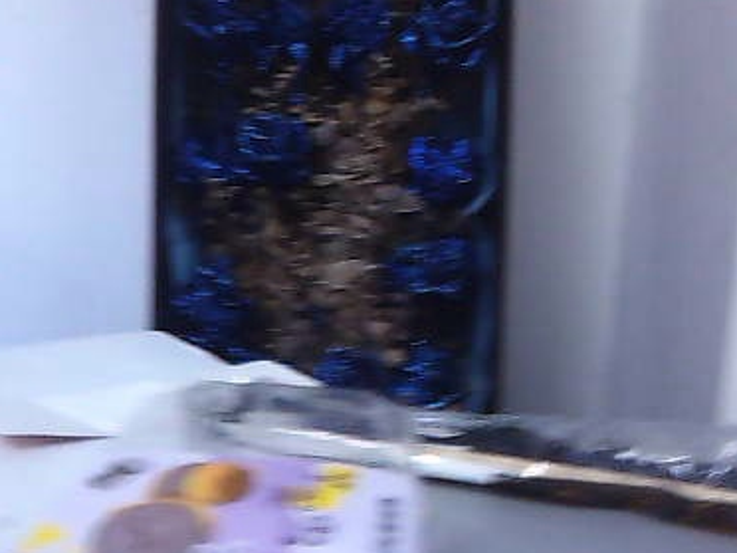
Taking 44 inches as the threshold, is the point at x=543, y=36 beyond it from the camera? no
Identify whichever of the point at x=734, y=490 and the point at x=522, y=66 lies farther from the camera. Comparing how far the point at x=734, y=490 and the point at x=522, y=66 are from the camera, the farther is the point at x=522, y=66.
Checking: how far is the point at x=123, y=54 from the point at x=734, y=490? From the point at x=123, y=54 to the point at x=734, y=490 it is 19.8 inches.
